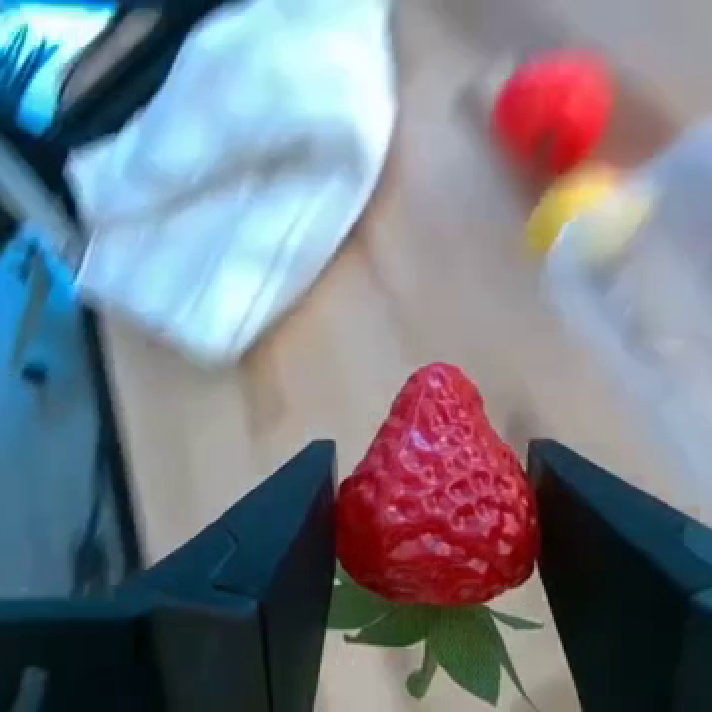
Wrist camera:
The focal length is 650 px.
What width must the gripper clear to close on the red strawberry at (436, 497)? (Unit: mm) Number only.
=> 27
